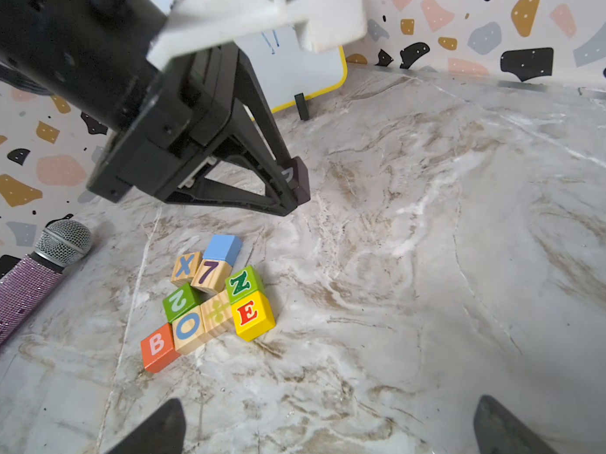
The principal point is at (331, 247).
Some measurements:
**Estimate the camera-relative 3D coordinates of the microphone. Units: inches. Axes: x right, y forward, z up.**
(-14.0, 13.3, -1.8)

